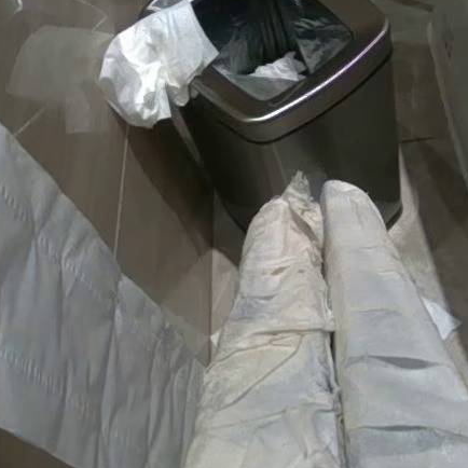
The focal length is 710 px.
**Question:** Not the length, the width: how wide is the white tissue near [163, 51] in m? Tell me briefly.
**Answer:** Around 0.104m, I'd say.

